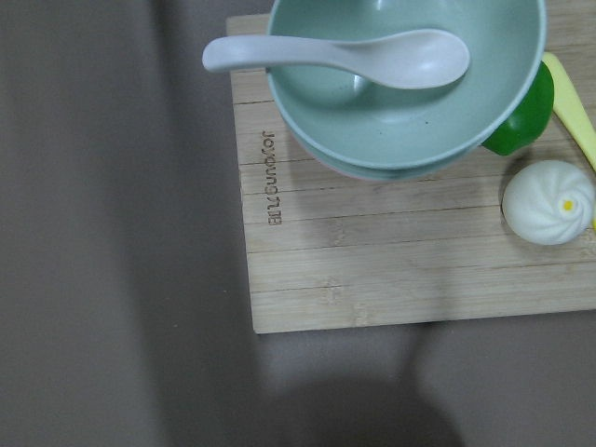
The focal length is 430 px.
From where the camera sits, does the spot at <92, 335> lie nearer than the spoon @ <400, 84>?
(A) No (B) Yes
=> A
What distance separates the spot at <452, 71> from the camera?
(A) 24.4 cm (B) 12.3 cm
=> A
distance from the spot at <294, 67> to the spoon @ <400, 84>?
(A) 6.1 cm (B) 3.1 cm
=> A
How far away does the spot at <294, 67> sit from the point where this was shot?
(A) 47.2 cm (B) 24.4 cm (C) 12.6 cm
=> B
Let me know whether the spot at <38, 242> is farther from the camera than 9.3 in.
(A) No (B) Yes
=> B
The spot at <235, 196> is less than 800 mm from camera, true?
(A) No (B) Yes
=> B
